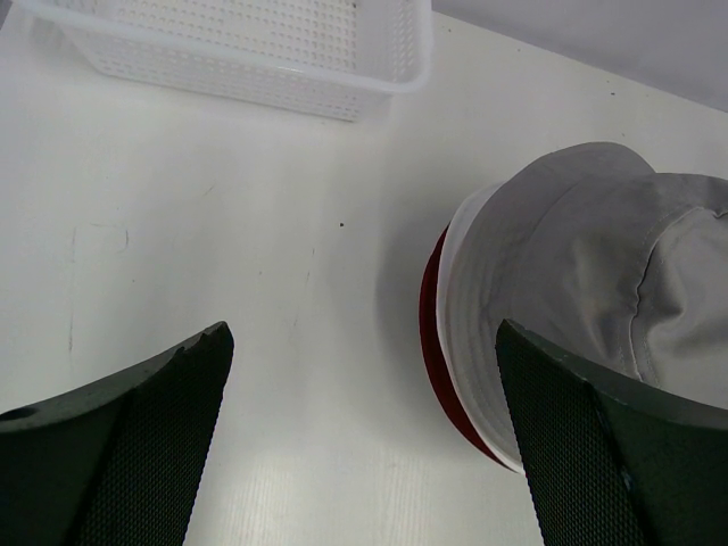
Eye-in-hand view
distance camera the surface at (152,52)
(in inches) 14.9 inches.
What's the camera depth reading for the surface at (125,211)? (in inches) Depth: 15.6 inches.
Determine the additional camera distance of the surface at (297,513) over the surface at (664,289). (in inches) Around 6.1 inches deeper.
Which of the surface at (40,441) and the surface at (563,171) is at the greater distance from the camera? The surface at (563,171) is further.
How far does the camera sit from the surface at (66,388)? (in inches) The camera is 13.5 inches from the surface at (66,388).
